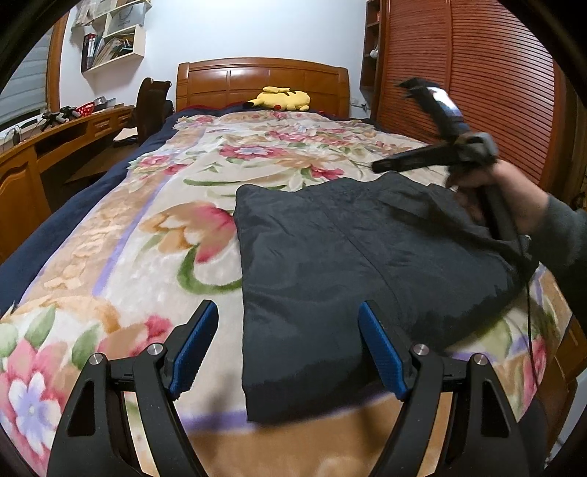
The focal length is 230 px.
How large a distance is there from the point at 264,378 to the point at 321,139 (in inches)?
35.26

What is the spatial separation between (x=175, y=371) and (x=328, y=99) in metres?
2.009

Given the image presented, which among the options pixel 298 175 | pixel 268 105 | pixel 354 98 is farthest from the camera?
pixel 354 98

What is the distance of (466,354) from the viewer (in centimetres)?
14.5

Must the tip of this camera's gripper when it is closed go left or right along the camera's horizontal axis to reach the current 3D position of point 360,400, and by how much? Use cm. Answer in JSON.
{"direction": "right", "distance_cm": 4.8}

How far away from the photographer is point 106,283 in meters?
0.195

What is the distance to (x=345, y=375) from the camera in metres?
0.104

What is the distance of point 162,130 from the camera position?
0.990 metres

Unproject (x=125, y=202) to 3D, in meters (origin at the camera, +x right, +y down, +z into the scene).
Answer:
(-0.314, -0.086, 0.351)

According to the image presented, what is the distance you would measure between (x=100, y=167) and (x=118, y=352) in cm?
112.6

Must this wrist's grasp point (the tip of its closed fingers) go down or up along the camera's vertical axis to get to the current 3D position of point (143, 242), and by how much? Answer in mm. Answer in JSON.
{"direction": "up", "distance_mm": 41}

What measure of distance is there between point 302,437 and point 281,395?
40 mm

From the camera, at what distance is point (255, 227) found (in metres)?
0.216

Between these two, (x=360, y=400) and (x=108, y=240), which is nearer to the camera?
(x=360, y=400)

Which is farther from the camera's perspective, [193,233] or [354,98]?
[354,98]

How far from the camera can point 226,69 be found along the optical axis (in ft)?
4.253

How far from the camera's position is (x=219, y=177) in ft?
1.432

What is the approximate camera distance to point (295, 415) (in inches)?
4.27

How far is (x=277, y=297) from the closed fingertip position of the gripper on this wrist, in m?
0.011

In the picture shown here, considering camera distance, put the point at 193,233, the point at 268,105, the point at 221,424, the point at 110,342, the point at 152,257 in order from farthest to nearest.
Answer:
the point at 268,105, the point at 193,233, the point at 152,257, the point at 110,342, the point at 221,424

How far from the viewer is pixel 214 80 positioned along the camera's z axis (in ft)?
4.315

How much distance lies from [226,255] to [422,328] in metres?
0.211

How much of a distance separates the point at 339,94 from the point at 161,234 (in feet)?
6.290

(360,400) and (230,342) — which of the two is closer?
(360,400)

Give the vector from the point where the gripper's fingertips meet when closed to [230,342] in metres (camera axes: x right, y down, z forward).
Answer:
(-0.045, 0.039, 0.033)

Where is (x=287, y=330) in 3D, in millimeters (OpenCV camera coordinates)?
(-1, 44, 117)

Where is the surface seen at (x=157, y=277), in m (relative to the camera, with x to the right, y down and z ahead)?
(-0.141, 0.032, 0.215)
